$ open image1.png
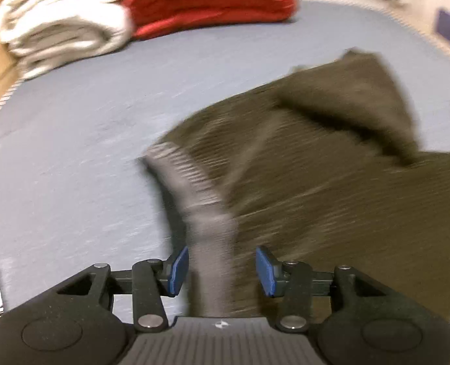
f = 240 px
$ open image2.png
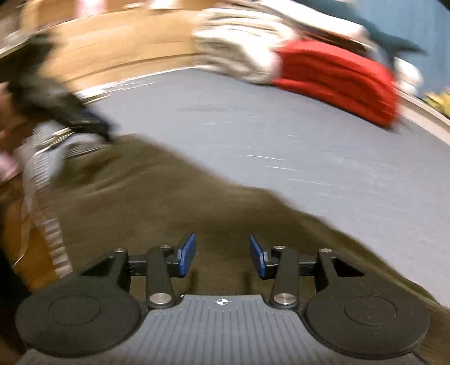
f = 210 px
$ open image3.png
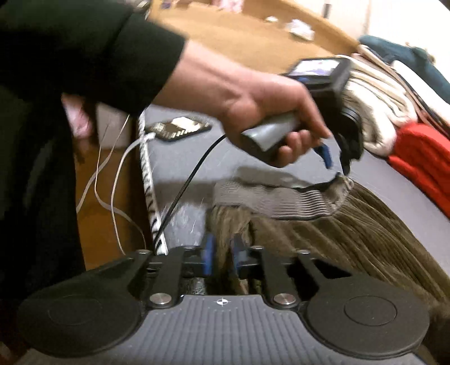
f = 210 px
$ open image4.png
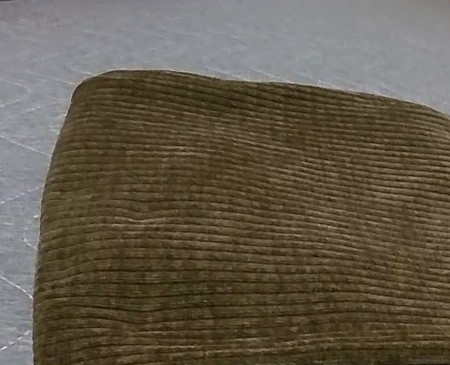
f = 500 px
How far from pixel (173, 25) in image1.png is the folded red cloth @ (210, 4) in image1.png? 14.7cm
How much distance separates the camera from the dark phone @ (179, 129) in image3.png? 45.2cm
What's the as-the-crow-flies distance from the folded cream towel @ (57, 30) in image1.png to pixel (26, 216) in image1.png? 72.4cm
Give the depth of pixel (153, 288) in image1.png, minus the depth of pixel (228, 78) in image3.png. -9.5cm
